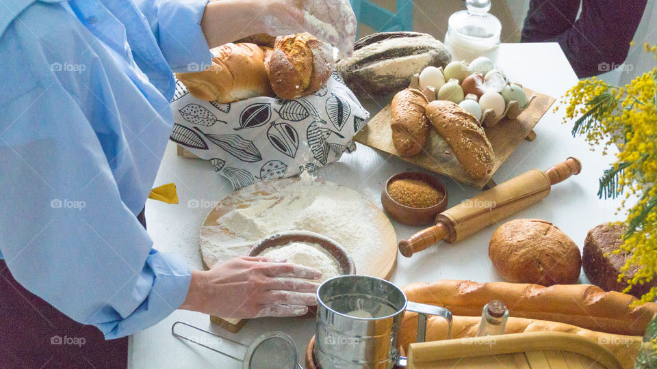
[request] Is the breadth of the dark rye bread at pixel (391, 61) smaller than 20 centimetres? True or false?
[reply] true
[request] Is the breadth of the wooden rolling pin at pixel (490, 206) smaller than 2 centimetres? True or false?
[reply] false
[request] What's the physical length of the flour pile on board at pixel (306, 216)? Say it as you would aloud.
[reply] twenty-six centimetres
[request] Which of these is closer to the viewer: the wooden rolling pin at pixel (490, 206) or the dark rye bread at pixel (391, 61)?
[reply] the wooden rolling pin
